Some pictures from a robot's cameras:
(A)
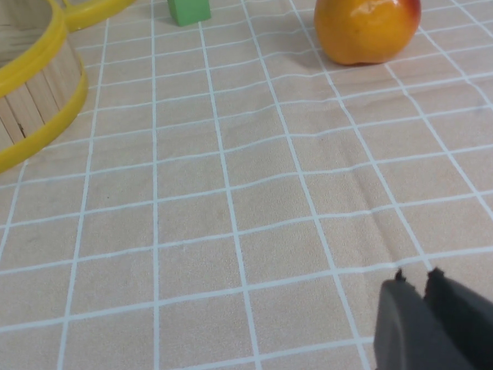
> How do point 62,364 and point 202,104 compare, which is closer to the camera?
Point 62,364.
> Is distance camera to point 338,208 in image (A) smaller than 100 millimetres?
No.
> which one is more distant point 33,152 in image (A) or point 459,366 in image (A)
Point 33,152 in image (A).
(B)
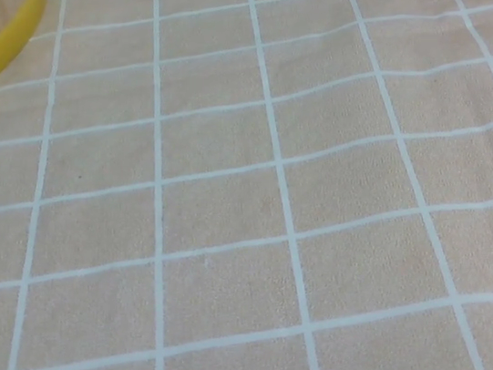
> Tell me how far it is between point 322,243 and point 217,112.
91 millimetres.
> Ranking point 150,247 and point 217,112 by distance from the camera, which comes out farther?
Point 217,112.
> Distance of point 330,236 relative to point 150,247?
67 millimetres.
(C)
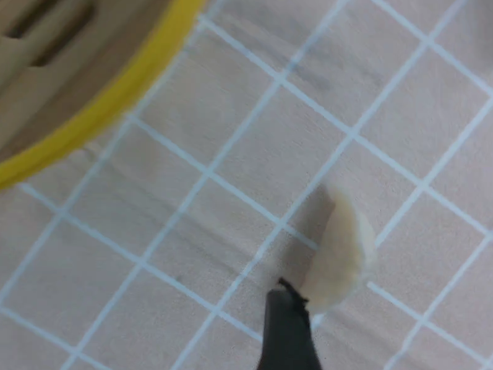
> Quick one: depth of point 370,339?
268 millimetres.
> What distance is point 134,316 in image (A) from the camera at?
263 millimetres.
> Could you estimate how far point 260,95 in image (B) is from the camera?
364 millimetres.
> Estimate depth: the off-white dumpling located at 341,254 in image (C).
260 millimetres.
